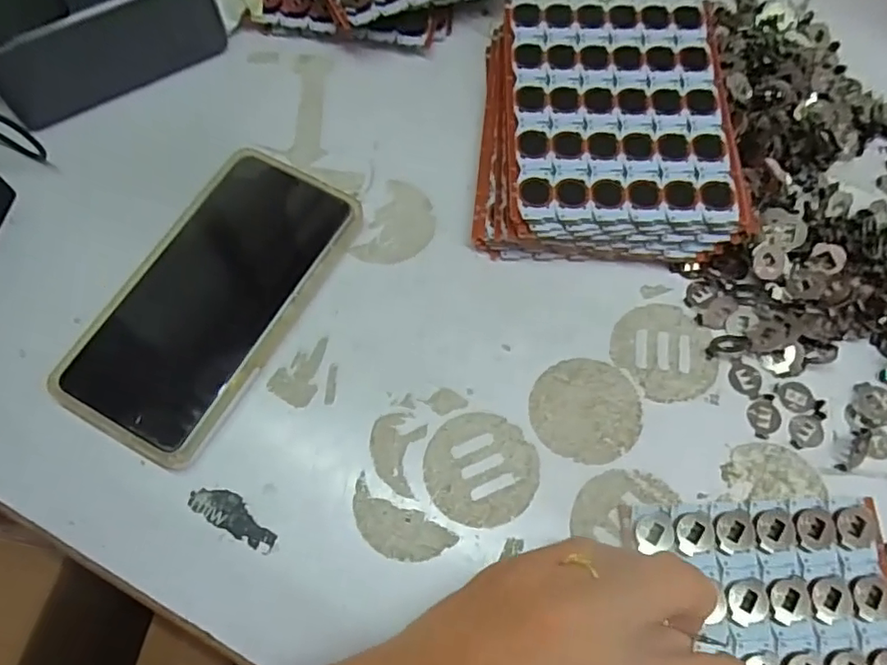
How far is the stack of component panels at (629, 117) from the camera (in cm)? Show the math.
Edge pixels: (472, 212), (753, 212)
Actual span across the line of sight ≈ 15.6 cm
Apparent span = 753 − 472 = 281 px
Focal length ≈ 590 px
Distance = focal length × actual span / apparent span = 590 × 15.6 / 281 = 32.8 cm
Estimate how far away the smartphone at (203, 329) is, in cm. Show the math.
Edge pixels: (305, 173), (109, 435)
Actual span across the line of sight ≈ 16.9 cm
Apparent span = √((305 − 109)² + (435 − 173)²) = 327 px
Distance = focal length × actual span / apparent span = 590 × 16.9 / 327 = 30.5 cm
